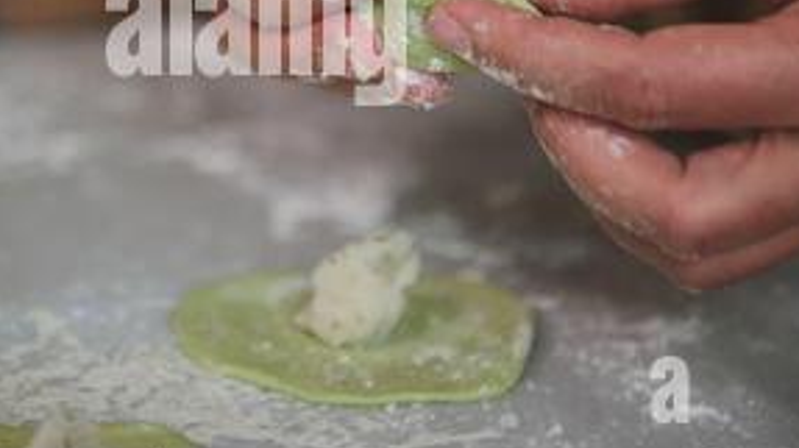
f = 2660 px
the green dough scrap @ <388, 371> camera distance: 64.0 centimeters
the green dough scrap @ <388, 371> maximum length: 8.7 centimeters
